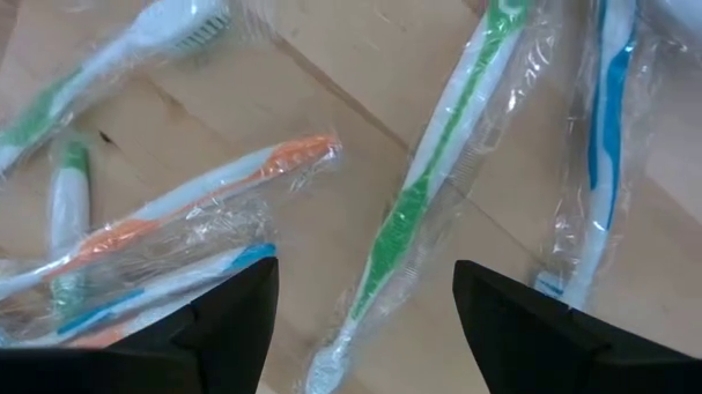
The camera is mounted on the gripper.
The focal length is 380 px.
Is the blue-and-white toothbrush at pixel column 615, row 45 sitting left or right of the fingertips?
right
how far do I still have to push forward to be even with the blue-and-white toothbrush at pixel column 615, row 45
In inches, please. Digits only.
0.7
